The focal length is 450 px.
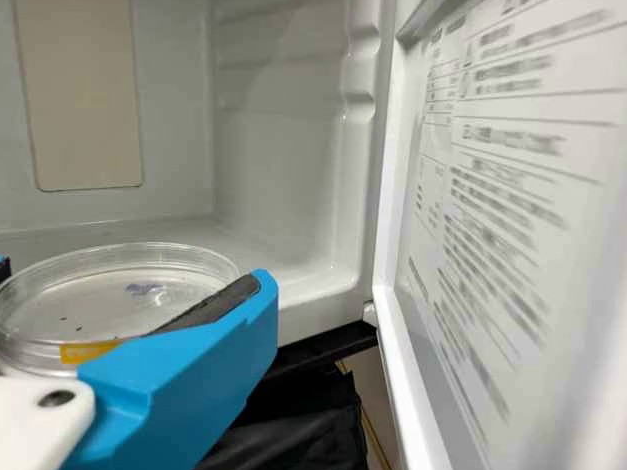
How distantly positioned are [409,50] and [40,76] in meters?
0.355

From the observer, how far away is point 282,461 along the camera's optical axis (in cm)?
30.3

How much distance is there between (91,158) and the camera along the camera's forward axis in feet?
1.607

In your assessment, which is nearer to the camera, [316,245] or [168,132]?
[316,245]

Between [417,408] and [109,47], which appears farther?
[109,47]

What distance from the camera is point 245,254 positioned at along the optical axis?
440mm

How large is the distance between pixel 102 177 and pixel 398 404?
42.3cm

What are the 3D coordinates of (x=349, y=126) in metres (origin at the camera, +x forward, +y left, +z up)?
(0.348, -0.028, 0.084)

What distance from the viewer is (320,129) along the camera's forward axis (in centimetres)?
37.7

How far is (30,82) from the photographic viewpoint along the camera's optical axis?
43.8cm

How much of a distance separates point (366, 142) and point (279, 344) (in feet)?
0.535

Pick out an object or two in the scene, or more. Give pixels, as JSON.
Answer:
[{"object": "dish", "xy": [89, 296]}]

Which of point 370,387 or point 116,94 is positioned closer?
point 370,387

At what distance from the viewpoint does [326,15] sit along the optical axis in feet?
1.137

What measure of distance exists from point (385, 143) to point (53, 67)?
1.110ft

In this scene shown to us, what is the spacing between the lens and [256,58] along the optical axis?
1.406 ft

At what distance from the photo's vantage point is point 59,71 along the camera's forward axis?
44.3cm

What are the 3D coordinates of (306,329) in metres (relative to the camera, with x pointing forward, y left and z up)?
(0.346, 0.005, -0.073)
